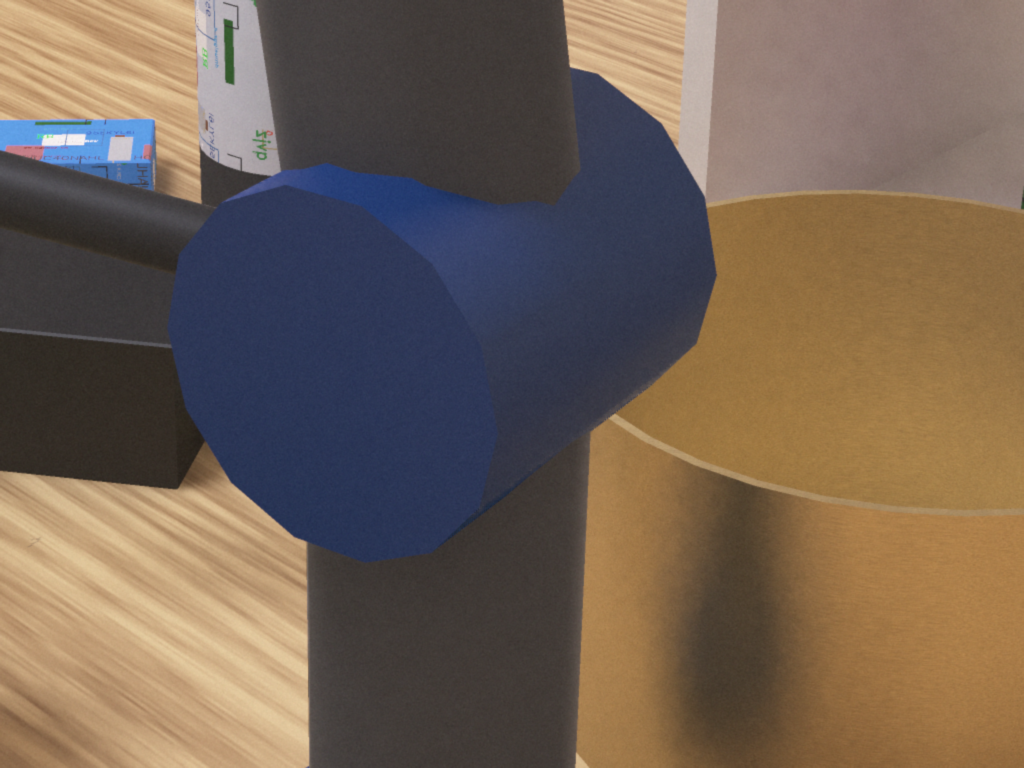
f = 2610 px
Operator: When you look at this picture and think about how far things are from the camera, which would you say is nearer, the point at (132, 115) or the point at (203, 472)?
Robot: point at (203, 472)
Operator: When you look at this picture and think about how far things are from the camera, which would you say is nearer, the point at (403, 671) or the point at (947, 757)?
Robot: point at (403, 671)
Operator: When you look at this picture and think about how far things are from the camera, which would you say is nearer, the point at (687, 88) or the point at (128, 659)?
Robot: point at (128, 659)
